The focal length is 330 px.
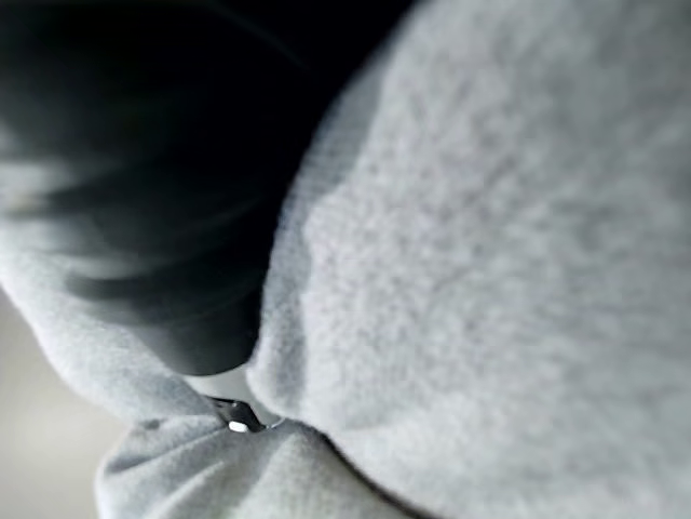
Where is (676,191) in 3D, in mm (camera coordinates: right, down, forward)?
(40, -10, 38)

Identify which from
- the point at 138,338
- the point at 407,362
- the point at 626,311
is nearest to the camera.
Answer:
the point at 626,311

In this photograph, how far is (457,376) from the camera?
0.057m

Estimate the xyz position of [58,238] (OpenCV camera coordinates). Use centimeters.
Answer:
(-4.4, -0.5, 5.1)

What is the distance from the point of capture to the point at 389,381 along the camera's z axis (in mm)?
62

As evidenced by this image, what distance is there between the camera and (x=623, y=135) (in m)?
0.039

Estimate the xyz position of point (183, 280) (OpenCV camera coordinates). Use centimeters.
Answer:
(-3.0, 0.2, 6.3)

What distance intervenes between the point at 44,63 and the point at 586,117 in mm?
61

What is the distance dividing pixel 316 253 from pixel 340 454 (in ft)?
0.189

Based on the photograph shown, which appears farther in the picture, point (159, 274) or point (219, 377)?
point (219, 377)

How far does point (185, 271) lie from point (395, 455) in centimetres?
5.9

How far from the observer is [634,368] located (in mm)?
42

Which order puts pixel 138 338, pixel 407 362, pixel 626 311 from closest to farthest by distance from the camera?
1. pixel 626 311
2. pixel 407 362
3. pixel 138 338

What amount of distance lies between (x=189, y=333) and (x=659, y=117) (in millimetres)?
88

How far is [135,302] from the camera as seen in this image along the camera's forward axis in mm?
64

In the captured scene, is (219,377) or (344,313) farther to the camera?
(219,377)

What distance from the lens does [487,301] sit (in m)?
0.050

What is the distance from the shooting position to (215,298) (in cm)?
6.9

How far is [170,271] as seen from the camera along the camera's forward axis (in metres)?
0.062

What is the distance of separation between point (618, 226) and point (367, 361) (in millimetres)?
44

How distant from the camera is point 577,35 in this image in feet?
0.132

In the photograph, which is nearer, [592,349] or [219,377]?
[592,349]
